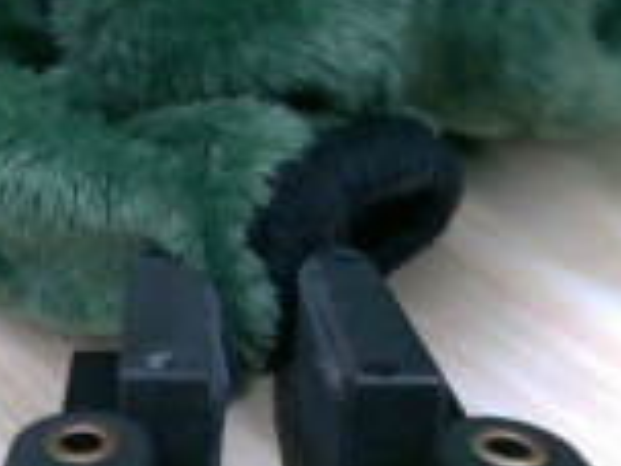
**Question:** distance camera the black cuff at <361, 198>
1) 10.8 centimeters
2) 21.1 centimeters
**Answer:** 1)

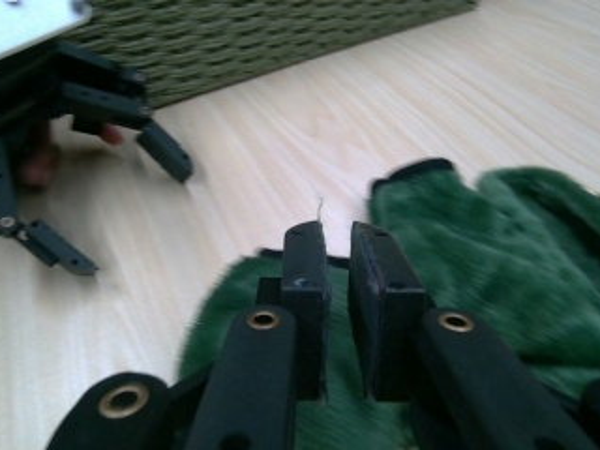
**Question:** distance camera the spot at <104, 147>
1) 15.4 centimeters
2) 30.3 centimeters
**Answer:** 2)

